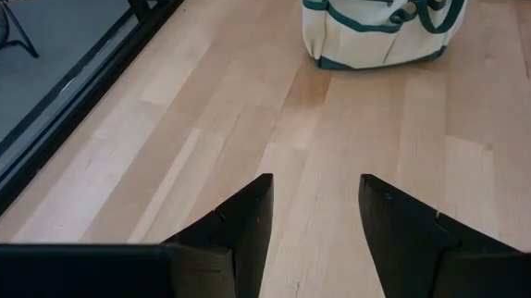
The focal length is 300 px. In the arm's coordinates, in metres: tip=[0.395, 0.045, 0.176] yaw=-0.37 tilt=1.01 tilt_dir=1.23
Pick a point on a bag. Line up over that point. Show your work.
Bag: pixel (365, 1)
Where the gripper would land: (309, 288)
Gap right in the picture ≈ 0.068 m
Gap up in the picture ≈ 0.247 m
Picture right, in the arm's axes = (cos(yaw), sin(yaw)) = (cos(-0.37), sin(-0.37)) = (0.932, -0.362)
Picture up, in the arm's axes = (-sin(yaw), cos(yaw)) = (0.362, 0.932)
Move = gap right * picture right + gap up * picture up = 0.068 * (0.932, -0.362) + 0.247 * (0.362, 0.932) = (0.153, 0.206) m
New position = tip + move = (0.395, 0.045) + (0.153, 0.206) = (0.548, 0.251) m
Length of the move = sqrt(0.153^2 + 0.206^2) = 0.257 m
Already lined up (within 0.02 m)? 0.257 >= 0.02, so no
